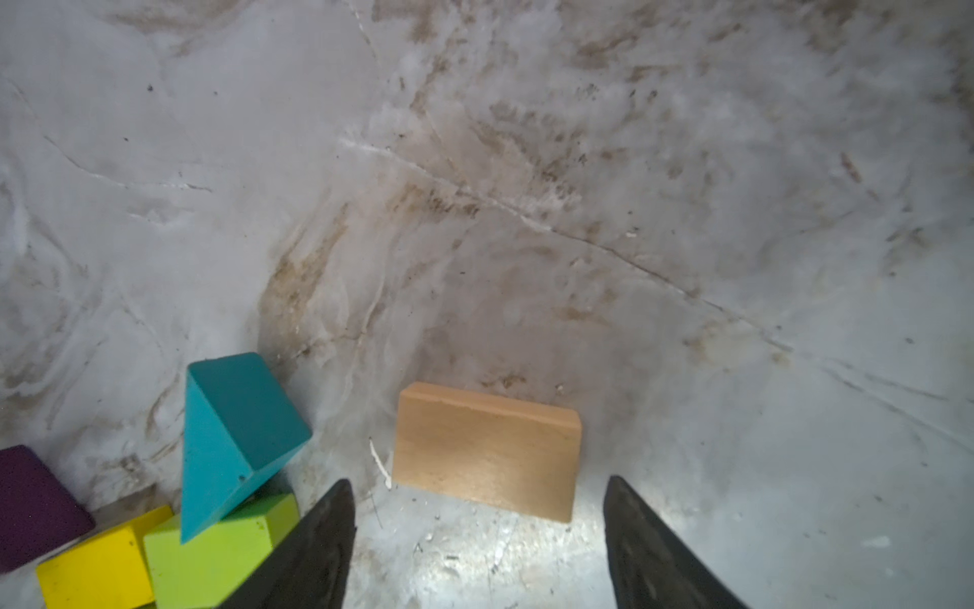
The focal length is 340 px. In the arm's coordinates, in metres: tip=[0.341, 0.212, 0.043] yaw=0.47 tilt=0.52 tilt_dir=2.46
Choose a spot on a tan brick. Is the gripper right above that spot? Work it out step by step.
Tan brick: pixel (487, 453)
Spot straight below the gripper: (491, 475)
Gap right in the image ≈ -0.001 m
Gap up in the image ≈ 0.007 m
Image right, in the arm's axes = (cos(yaw), sin(yaw)) = (cos(0.47), sin(0.47)) = (0.892, 0.453)
Image up, in the arm's axes = (-sin(yaw), cos(yaw)) = (-0.453, 0.892)
Move = gap right × image right + gap up × image up = -0.001 × (0.892, 0.453) + 0.007 × (-0.453, 0.892) = (-0.004, 0.006) m
Goal = tip + move = (0.341, 0.212) + (-0.004, 0.006) = (0.337, 0.218) m
Distance to move = √((-0.004)² + 0.006²) = 0.007 m
Lined up (within 0.02 m)? 0.007 < 0.02, so yes
